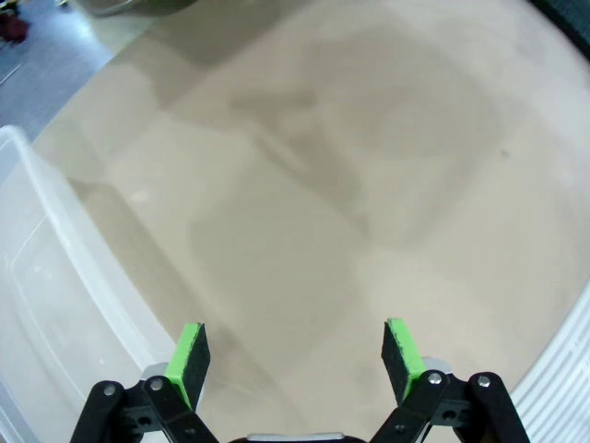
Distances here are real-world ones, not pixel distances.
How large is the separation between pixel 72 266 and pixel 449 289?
377 mm

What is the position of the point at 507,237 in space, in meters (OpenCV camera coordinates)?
(0.209, 0.012, 0.284)

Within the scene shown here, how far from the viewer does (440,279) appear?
0.28m

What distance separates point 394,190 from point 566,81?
0.32 meters

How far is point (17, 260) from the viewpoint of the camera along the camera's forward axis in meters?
0.30

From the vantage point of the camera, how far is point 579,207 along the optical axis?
28.4 centimetres

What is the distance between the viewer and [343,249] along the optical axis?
11.34 inches

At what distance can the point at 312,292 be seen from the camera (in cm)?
28.4

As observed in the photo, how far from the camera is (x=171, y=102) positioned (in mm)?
317

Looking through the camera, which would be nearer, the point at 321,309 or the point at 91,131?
the point at 321,309

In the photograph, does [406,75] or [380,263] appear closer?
[380,263]

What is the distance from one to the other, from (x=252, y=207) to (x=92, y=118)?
223mm

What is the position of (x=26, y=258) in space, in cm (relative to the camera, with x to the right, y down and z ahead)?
(-31.6, 4.0, 29.7)

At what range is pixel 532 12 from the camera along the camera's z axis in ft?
1.06

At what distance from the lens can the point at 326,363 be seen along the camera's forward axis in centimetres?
27.4

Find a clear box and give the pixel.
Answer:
(36, 305)

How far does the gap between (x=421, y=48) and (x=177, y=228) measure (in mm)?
320
